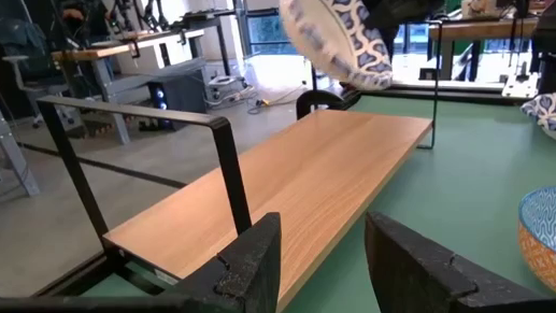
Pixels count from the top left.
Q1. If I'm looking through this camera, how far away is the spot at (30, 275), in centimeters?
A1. Roughly 169.7 cm.

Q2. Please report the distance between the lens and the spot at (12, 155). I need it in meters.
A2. Roughly 2.414 m.

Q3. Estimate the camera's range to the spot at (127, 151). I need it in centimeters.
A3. Roughly 303.4 cm.

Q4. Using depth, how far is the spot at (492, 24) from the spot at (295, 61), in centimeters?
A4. Roughly 330.2 cm.

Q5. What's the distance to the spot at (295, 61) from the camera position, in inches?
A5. Roughly 198.7 in.

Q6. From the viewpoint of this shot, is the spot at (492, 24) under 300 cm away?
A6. Yep.

